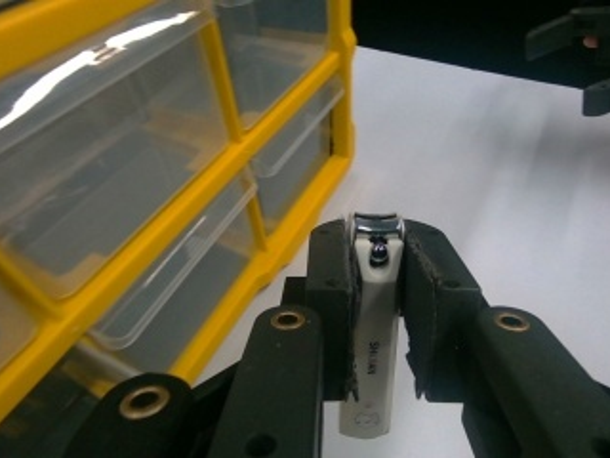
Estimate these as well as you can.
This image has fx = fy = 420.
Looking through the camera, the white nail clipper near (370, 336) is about 9.7 cm away.
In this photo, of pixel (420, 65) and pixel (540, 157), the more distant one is pixel (420, 65).
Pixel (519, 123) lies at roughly 42.2 cm from the camera.
